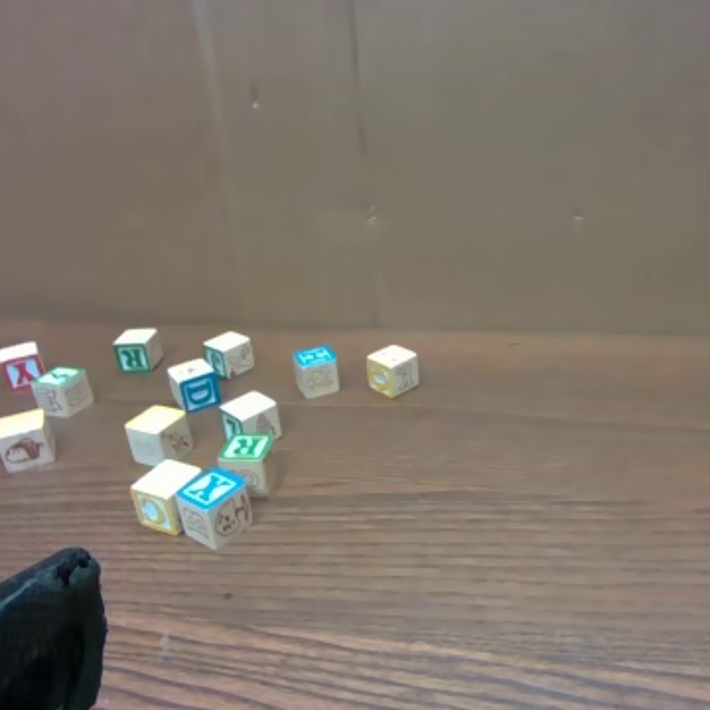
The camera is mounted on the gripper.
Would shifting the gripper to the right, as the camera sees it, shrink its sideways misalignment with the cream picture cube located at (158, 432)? no
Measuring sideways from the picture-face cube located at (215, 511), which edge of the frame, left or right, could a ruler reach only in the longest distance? right
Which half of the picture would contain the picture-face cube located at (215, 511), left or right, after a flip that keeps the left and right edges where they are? left
